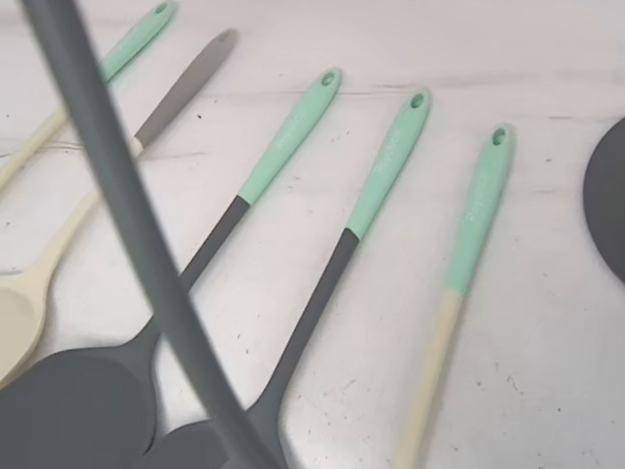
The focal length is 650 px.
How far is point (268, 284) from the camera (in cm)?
41.1
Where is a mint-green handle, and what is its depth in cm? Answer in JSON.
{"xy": [412, 116], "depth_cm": 44.2}
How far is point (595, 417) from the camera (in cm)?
33.7
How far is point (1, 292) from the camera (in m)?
0.438
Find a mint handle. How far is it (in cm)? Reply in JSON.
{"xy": [322, 92], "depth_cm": 46.7}
